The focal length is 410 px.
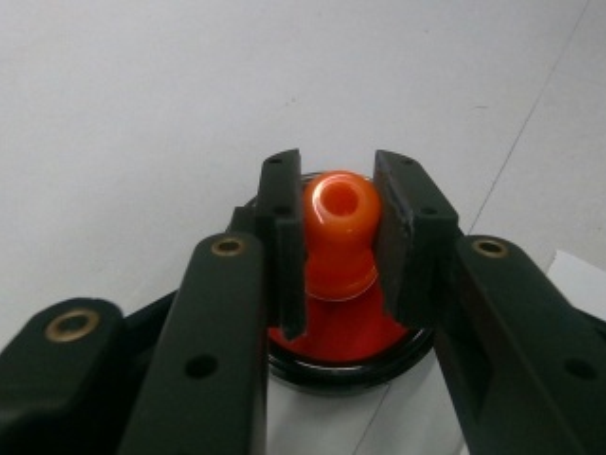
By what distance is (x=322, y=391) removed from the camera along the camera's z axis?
10.3 centimetres

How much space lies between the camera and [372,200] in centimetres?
10.1

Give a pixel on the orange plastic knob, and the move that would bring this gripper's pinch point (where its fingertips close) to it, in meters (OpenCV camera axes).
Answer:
(339,222), offset (0.003, 0.003, -0.009)

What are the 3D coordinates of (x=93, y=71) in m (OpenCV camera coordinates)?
(-0.094, -0.070, 0.185)

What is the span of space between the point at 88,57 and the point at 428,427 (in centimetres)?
20.3

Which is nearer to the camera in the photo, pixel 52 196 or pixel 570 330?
pixel 570 330

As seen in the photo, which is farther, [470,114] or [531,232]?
[470,114]

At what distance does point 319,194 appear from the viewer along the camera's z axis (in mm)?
102

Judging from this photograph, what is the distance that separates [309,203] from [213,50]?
0.414 feet

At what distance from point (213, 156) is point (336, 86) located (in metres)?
0.06

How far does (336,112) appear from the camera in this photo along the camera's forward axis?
168 millimetres

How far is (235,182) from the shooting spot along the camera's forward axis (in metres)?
0.15

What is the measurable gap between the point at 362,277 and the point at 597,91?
0.488 feet

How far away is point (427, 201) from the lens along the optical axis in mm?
84

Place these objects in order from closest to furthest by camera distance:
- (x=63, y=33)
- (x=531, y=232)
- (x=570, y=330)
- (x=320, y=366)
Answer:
(x=570, y=330)
(x=320, y=366)
(x=531, y=232)
(x=63, y=33)

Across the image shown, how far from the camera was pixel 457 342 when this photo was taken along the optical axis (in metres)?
0.08

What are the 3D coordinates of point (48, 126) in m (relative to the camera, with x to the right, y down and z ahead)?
(-0.103, -0.041, 0.167)

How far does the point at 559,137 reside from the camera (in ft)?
0.52
